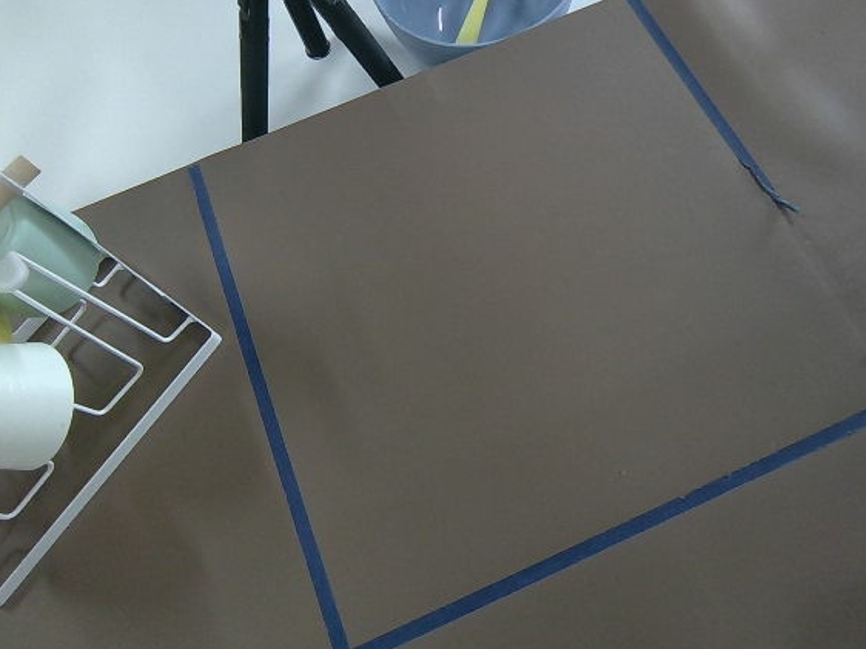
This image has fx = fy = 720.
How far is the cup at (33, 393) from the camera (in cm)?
41.5
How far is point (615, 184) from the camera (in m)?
0.55
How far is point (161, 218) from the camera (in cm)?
57.0
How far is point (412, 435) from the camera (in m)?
0.49
